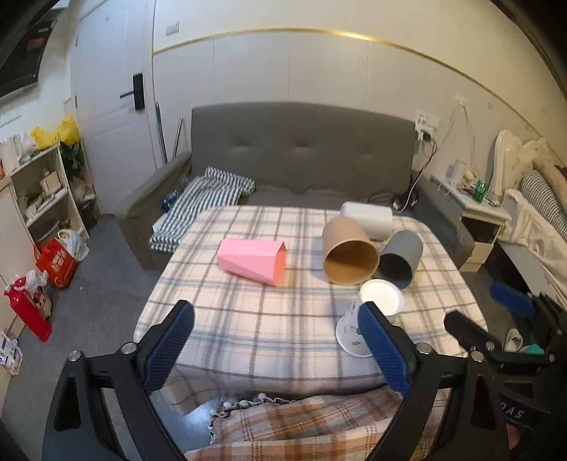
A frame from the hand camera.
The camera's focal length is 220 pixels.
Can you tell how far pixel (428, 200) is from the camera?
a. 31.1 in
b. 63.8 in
a.
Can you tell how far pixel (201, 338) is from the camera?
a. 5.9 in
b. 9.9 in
b.
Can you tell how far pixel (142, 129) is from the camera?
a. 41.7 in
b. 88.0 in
a.
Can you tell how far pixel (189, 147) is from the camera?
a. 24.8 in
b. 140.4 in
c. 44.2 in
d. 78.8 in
c.
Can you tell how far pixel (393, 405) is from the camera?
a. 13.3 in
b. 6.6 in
b.
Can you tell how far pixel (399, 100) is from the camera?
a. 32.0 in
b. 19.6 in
a.
